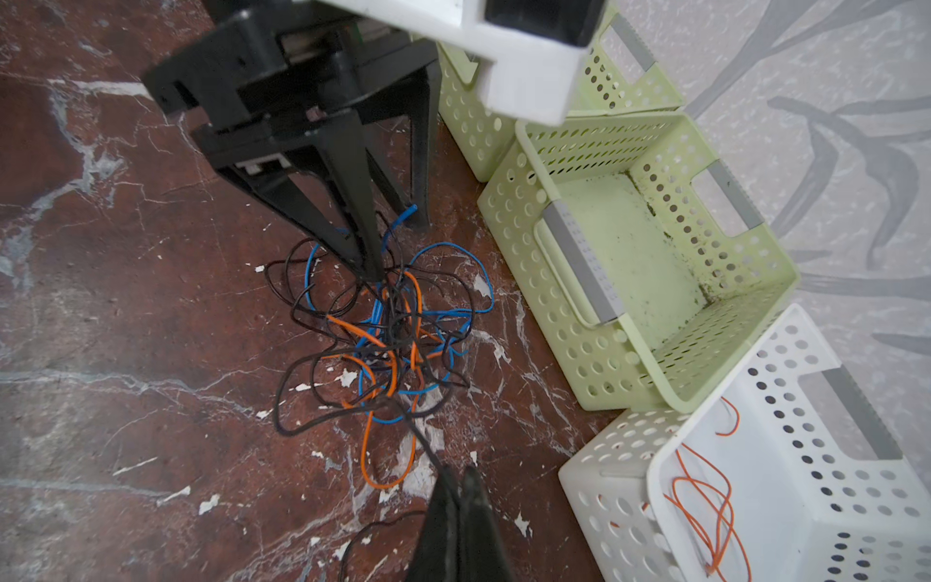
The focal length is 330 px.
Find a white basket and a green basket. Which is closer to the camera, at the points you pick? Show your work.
White basket: at (832, 516), depth ≈ 31.8 cm
Green basket: at (703, 285), depth ≈ 40.4 cm
Depths: 31.8 < 40.4
Answer: white basket
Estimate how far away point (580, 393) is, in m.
0.258
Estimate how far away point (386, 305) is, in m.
0.227
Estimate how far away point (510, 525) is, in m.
0.208
